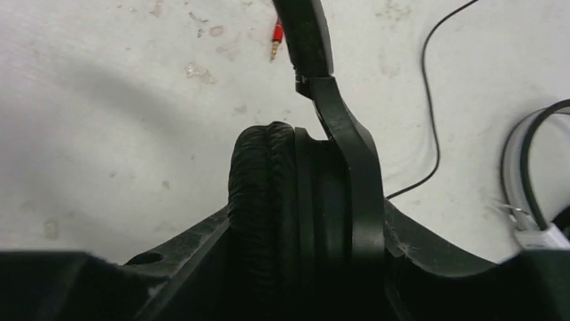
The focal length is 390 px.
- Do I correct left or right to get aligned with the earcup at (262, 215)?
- Left, I think.
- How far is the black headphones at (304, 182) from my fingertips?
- About 5.8 cm.
